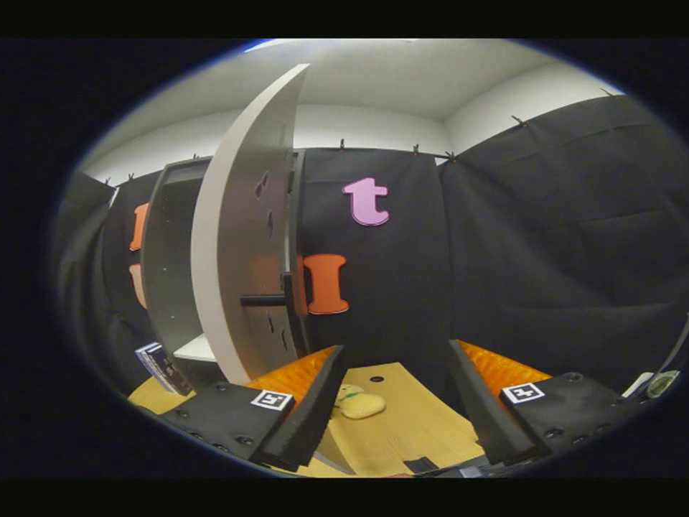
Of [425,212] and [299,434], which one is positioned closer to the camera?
[299,434]

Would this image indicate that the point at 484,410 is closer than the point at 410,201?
Yes

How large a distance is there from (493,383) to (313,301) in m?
0.836

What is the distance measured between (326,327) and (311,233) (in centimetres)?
45.7

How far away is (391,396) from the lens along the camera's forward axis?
61.6 cm

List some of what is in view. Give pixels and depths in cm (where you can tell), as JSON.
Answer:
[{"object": "dark bar handle", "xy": [264, 299]}, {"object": "white shelf", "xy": [199, 349]}, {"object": "wooden table", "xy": [415, 424], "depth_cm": 45.3}, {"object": "cabinet", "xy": [167, 273]}, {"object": "small yellow soft toy", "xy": [358, 403], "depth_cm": 55.1}]

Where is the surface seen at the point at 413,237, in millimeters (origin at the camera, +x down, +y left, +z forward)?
(-114, -316, 1047)

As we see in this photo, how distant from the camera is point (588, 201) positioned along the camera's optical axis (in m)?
0.465

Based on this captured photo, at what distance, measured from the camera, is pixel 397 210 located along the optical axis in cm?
105.4

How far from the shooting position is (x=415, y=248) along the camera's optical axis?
41.13 inches

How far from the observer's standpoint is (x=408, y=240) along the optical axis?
1.043 m

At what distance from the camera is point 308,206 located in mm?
1013

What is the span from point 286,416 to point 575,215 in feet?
3.278

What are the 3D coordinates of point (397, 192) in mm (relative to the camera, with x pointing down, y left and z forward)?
(-369, -245, 1069)

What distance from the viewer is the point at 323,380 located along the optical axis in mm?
101

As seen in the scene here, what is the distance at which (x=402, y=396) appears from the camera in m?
0.616

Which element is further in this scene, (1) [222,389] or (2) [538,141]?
(2) [538,141]

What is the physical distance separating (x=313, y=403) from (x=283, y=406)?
0.014 metres
